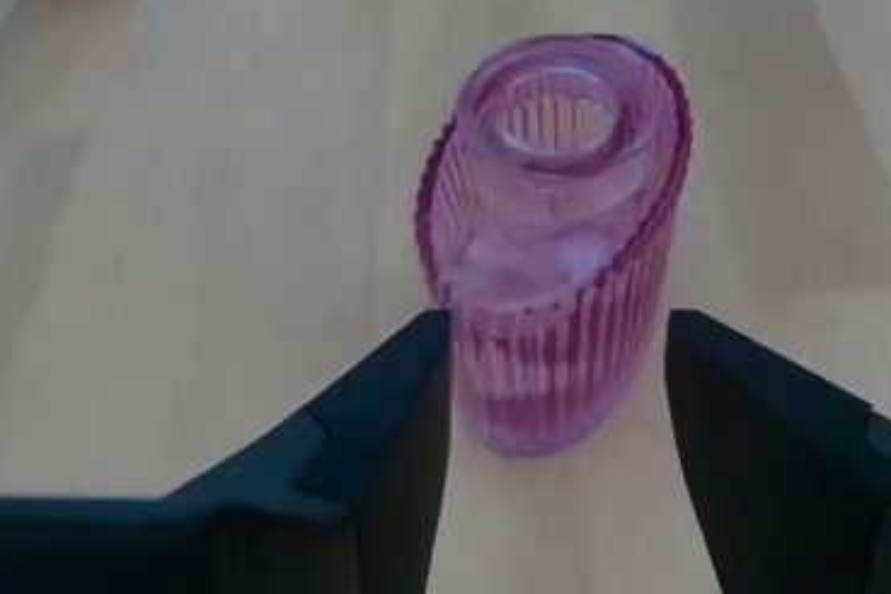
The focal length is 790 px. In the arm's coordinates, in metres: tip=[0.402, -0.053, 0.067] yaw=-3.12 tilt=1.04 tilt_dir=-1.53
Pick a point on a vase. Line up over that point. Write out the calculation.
Vase: at (550, 248)
Where the gripper would land: (550, 517)
Gap right in the image: about 0.000 m
Gap up in the image: about 0.020 m
Image right, in the arm's axes = (cos(yaw), sin(yaw)) = (cos(-3.12), sin(-3.12)) = (-1.000, -0.022)
Image up, in the arm's axes = (-sin(yaw), cos(yaw)) = (0.022, -1.000)
Move = gap right * image right + gap up * image up = 0.000 * (-1.000, -0.022) + 0.020 * (0.022, -1.000) = (0.000, -0.020) m
New position = tip + move = (0.402, -0.053) + (0.000, -0.020) = (0.402, -0.073) m
Length of the move = sqrt(0.000^2 + (-0.020)^2) = 0.02000 m
Lined up before the move (within 0.02 m)? 0.02000 >= 0.02, so no
